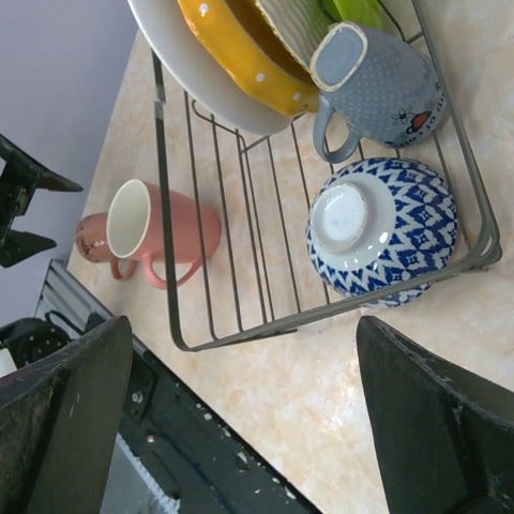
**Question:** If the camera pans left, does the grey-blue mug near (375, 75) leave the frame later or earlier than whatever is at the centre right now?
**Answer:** Earlier.

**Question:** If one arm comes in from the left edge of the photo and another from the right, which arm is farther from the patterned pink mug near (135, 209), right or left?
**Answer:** Right.

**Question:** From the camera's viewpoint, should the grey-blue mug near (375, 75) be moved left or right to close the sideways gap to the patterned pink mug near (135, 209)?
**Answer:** Left.

